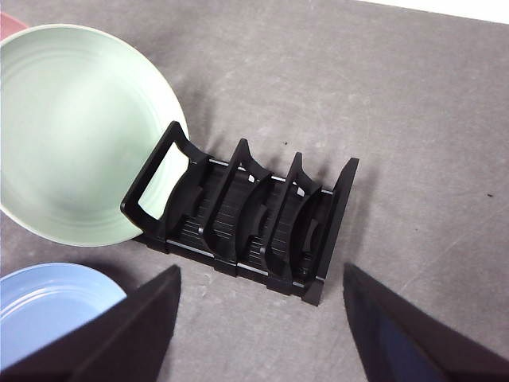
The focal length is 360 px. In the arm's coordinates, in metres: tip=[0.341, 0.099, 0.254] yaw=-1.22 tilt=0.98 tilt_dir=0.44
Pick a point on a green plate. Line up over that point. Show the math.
Green plate: pixel (72, 127)
Going straight down, the gripper lands at: (291, 374)
Error right in the picture ≈ -0.192 m
Error up in the picture ≈ 0.195 m
Picture right, in the arm's axes = (cos(yaw), sin(yaw)) = (cos(-1.22), sin(-1.22)) = (0.344, -0.939)
Picture up, in the arm's axes = (-sin(yaw), cos(yaw)) = (0.939, 0.344)
Move = error right * picture right + error up * picture up = -0.192 * (0.344, -0.939) + 0.195 * (0.939, 0.344) = (0.117, 0.247) m
Goal = tip + move = (0.341, 0.099) + (0.117, 0.247) = (0.458, 0.346) m
Length of the move = sqrt(0.117^2 + 0.247^2) = 0.273 m
Lined up already (within 0.02 m)? 0.273 >= 0.02, so no
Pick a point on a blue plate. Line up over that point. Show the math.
Blue plate: pixel (47, 299)
Going straight down, the gripper lands at: (291, 374)
Error right in the picture ≈ -0.229 m
Error up in the picture ≈ 0.062 m
Picture right, in the arm's axes = (cos(yaw), sin(yaw)) = (cos(-1.22), sin(-1.22)) = (0.344, -0.939)
Picture up, in the arm's axes = (-sin(yaw), cos(yaw)) = (0.939, 0.344)
Move = error right * picture right + error up * picture up = -0.229 * (0.344, -0.939) + 0.062 * (0.939, 0.344) = (-0.021, 0.236) m
Goal = tip + move = (0.341, 0.099) + (-0.021, 0.236) = (0.320, 0.335) m
Length of the move = sqrt((-0.021)^2 + 0.236^2) = 0.237 m
Lined up already (within 0.02 m)? 0.237 >= 0.02, so no
